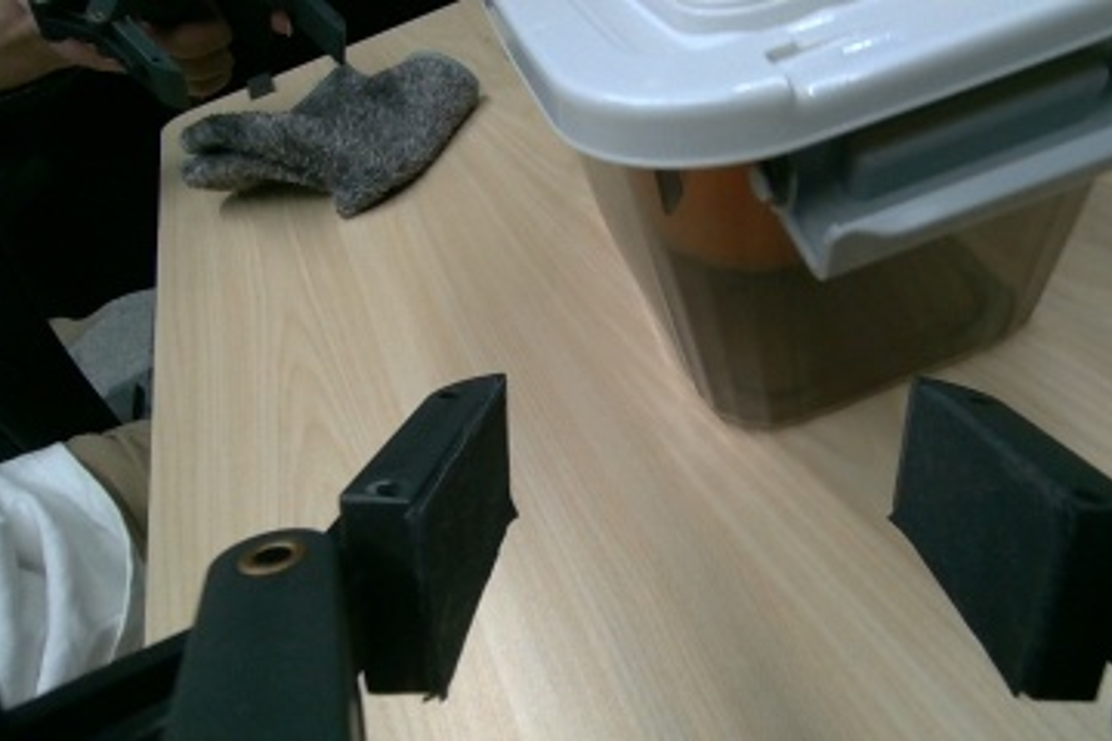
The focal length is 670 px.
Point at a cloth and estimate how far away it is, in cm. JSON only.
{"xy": [350, 125], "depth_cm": 41.7}
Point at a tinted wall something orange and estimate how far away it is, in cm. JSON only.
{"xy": [711, 217], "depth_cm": 15.8}
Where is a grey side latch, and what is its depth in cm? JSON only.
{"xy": [1005, 152], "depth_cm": 13.4}
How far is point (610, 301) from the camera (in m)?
0.29
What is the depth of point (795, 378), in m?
0.21
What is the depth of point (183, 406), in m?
0.31
